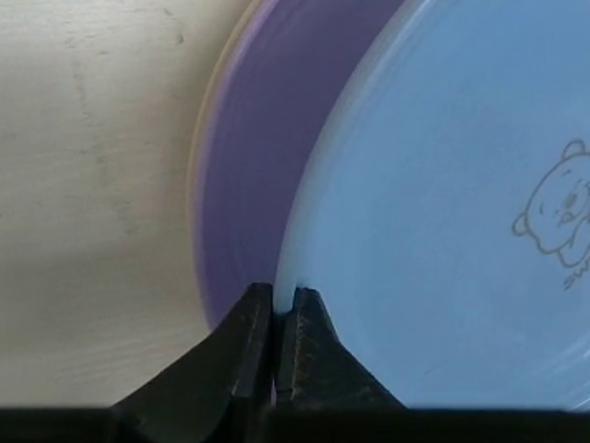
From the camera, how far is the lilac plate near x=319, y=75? 0.197 m
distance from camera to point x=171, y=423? 0.072 m
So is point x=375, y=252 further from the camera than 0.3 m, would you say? no
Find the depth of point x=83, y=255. 0.208 m
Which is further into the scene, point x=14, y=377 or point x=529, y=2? point x=14, y=377
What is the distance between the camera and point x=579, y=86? 0.159 m
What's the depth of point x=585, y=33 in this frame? 0.152 m
